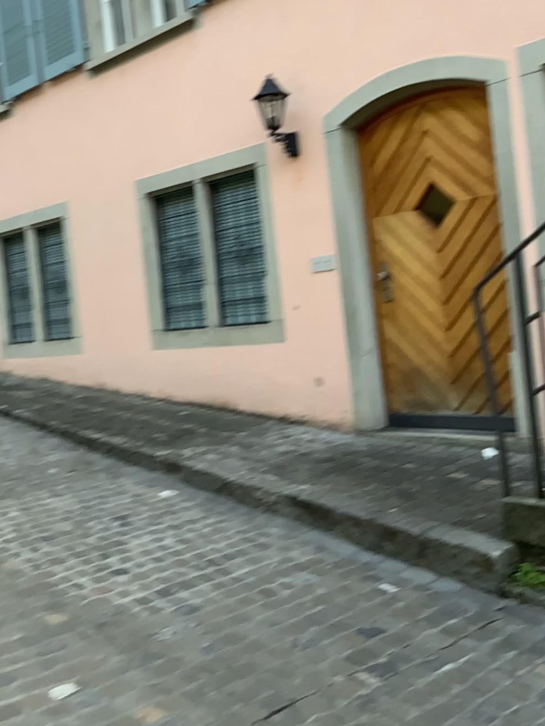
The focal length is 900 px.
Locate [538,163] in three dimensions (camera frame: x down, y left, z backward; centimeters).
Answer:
(-106, -141, -470)

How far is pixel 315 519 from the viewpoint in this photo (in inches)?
175

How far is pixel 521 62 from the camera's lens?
4.64 m

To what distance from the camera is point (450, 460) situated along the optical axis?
4.84m

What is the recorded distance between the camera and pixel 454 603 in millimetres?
3581

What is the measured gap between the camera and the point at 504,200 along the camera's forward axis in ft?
16.0

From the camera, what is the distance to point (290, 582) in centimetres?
380

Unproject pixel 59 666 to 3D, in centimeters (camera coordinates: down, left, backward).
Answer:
(102, 72, -310)

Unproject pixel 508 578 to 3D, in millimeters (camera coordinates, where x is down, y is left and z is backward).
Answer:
(861, -950, -3678)

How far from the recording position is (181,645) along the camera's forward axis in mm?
3256

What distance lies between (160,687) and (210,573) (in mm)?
943

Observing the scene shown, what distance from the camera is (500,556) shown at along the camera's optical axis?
374 cm

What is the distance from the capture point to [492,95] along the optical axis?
487 cm
